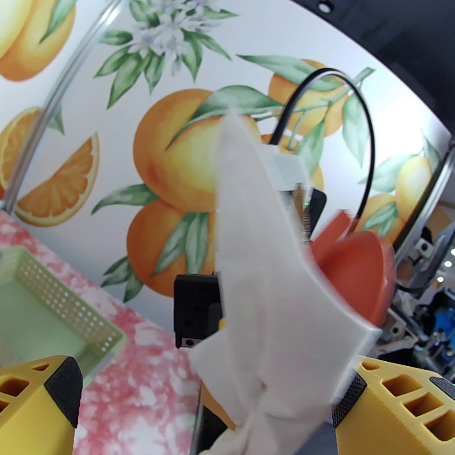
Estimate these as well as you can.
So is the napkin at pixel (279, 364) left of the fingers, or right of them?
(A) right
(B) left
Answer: A
